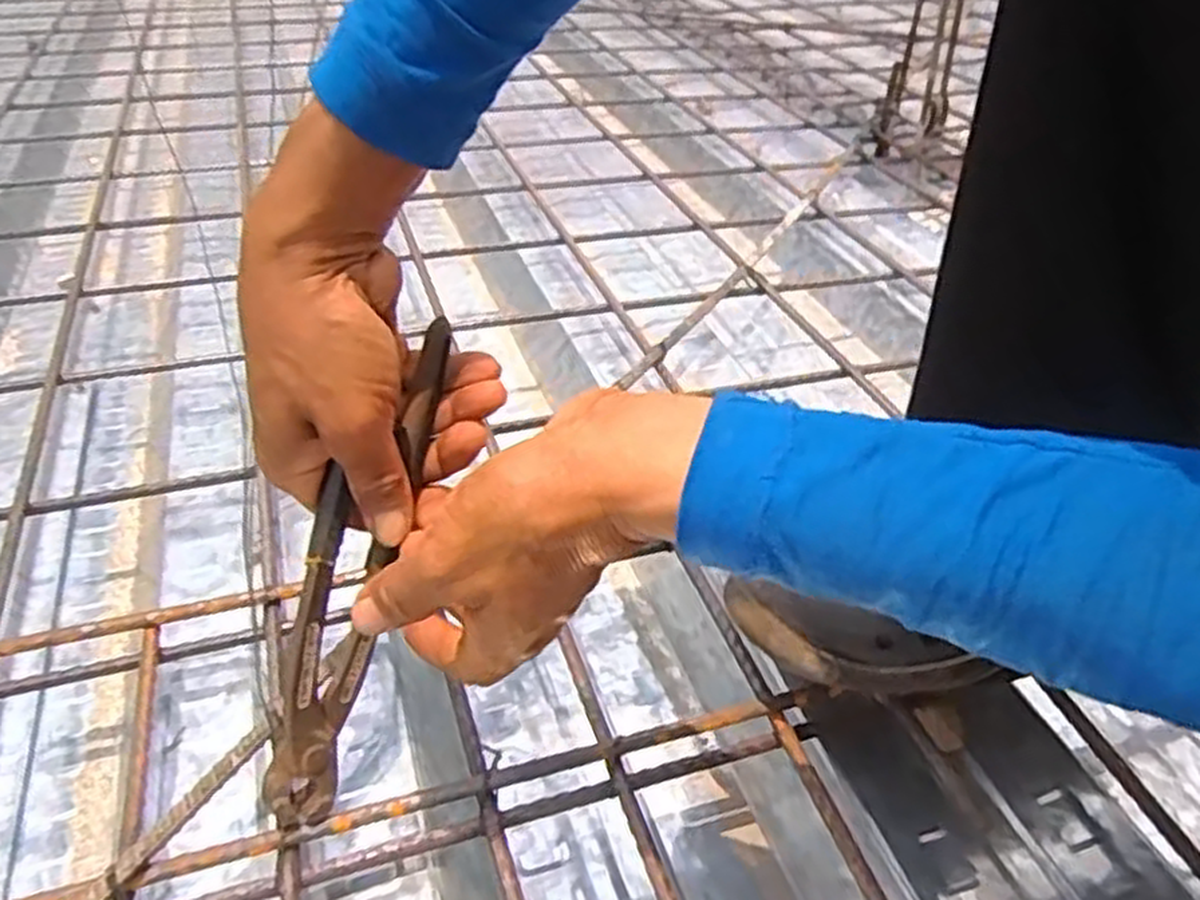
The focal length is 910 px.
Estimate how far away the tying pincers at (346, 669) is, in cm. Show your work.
Edge pixels: (430, 324), (291, 828)
Physical size ≈ 22.6 cm
Size in pixels = √((430 - 291)² + (828 - 324)²) = 523 px
Depth = focal length · physical size / size in pixels = 910 · 22.6 / 523 = 39.3 cm
